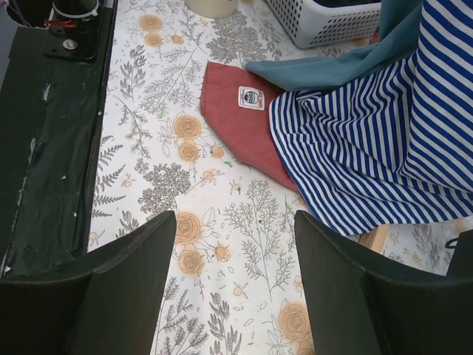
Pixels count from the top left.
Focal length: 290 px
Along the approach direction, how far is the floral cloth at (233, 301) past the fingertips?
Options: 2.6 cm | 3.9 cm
2.6 cm
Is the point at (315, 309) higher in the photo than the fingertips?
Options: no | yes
no
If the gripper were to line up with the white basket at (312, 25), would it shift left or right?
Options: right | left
right
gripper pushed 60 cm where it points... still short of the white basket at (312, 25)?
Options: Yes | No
No
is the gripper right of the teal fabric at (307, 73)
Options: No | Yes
No
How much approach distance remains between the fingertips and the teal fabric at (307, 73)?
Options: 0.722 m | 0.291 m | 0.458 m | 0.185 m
0.291 m
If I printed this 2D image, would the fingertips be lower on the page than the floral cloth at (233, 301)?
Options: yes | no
no
